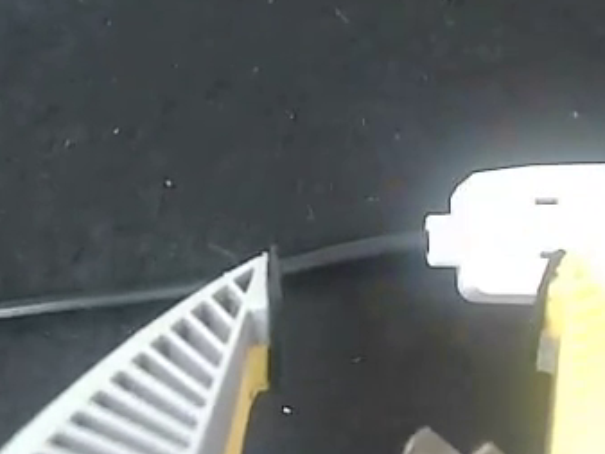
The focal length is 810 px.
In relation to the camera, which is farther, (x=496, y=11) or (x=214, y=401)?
(x=496, y=11)

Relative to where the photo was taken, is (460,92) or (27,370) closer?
(27,370)

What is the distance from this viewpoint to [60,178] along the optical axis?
188 millimetres

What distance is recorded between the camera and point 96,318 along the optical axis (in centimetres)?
18.1

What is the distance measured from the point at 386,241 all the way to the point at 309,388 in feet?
0.12

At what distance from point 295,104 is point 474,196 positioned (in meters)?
0.05

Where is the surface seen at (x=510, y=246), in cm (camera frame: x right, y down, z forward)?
(4.6, 0.4, 17.8)

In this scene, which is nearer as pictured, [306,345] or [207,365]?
[207,365]

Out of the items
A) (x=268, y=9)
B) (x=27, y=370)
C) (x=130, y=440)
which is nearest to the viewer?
(x=130, y=440)

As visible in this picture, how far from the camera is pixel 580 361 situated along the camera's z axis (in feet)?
0.34

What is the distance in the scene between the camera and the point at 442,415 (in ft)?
0.60

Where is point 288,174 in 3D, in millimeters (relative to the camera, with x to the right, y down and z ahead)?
(-3, -12, 195)

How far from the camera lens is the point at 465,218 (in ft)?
0.60

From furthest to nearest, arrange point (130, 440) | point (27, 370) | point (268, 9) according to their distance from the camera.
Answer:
point (268, 9)
point (27, 370)
point (130, 440)

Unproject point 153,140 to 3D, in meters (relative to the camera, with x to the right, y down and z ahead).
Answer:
(-0.035, -0.020, 0.193)

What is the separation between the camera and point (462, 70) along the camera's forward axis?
0.683 ft

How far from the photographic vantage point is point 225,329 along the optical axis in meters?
0.11

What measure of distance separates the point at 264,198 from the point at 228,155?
1.4 centimetres

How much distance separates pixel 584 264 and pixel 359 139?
0.09 meters

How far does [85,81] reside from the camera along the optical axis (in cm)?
19.5

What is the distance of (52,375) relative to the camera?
0.581 ft

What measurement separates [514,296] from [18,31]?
0.426ft
